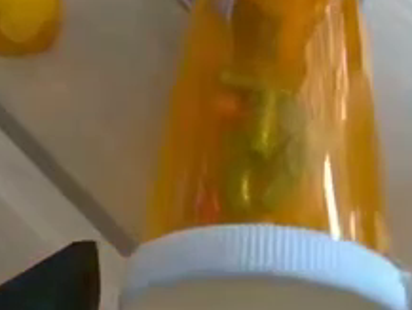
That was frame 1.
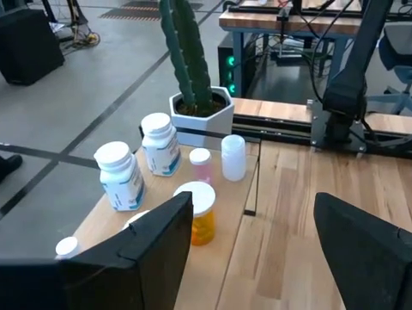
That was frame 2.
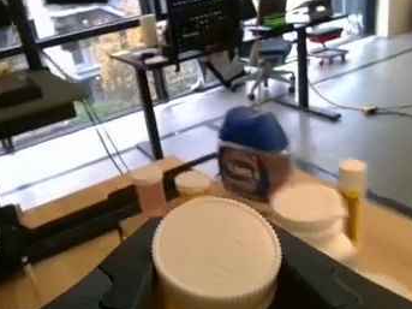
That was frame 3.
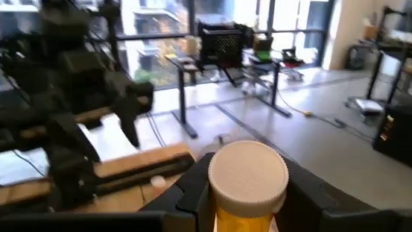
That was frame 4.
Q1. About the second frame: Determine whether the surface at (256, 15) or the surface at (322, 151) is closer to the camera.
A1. The surface at (322, 151).

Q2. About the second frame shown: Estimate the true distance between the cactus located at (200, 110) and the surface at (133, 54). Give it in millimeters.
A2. 3250mm.

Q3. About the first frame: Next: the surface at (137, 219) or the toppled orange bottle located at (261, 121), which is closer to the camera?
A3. The toppled orange bottle located at (261, 121).

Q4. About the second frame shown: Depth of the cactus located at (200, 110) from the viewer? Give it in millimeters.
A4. 585mm.

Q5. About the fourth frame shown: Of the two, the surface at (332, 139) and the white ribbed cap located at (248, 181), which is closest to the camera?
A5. The white ribbed cap located at (248, 181).

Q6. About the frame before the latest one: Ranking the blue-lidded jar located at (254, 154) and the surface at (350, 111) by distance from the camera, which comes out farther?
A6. The surface at (350, 111).

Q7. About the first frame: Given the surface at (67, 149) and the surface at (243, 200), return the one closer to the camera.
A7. The surface at (243, 200).

